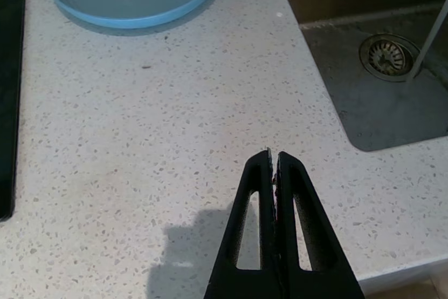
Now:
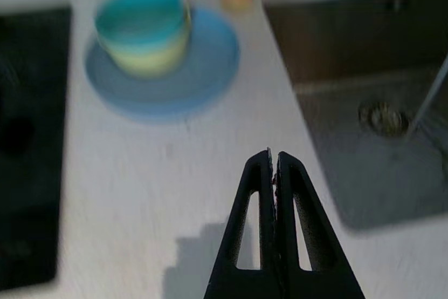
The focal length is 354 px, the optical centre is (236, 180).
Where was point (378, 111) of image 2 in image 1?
[380, 51]
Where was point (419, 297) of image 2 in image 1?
[442, 219]
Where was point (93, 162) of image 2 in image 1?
[55, 81]
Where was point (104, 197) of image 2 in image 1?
[69, 119]
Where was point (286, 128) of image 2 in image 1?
[282, 41]
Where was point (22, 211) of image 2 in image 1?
out of view
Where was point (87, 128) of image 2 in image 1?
[48, 45]
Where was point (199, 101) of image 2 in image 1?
[179, 10]
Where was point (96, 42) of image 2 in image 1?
out of view
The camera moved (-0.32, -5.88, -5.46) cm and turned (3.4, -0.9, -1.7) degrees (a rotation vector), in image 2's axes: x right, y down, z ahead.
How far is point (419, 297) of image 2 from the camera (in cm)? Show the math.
Match in image 1: (442, 219)
Lens distortion: small
Without the rotation = (442, 219) rotated by (-3.4, 0.9, 1.7) degrees = (450, 247)
Disparity in y = 247 - 297 = -50 px
Pixels from centre = 247 - 180 = 67 px
Depth = (focal length * move down - pixels from centre * move ahead) / disparity = (354 * (-5.88) - 67 * (-5.46)) / (-50) = (-2081.52 - (-365.82)) / (-50) = -1715.7 / (-50) = 34.3 cm
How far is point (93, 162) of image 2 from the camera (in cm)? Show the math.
Match in image 1: (55, 81)
Lens distortion: small
Without the rotation = (55, 81) rotated by (-3.4, 0.9, 1.7) degrees = (67, 99)
Disparity in y = 99 - 162 = -63 px
Pixels from centre = 99 - 180 = -81 px
Depth = (focal length * move down - pixels from centre * move ahead) / disparity = (354 * (-5.88) - (-81) * (-5.46)) / (-63) = (-2081.52 - 442.26) / (-63) = -2523.78 / (-63) = 40.1 cm
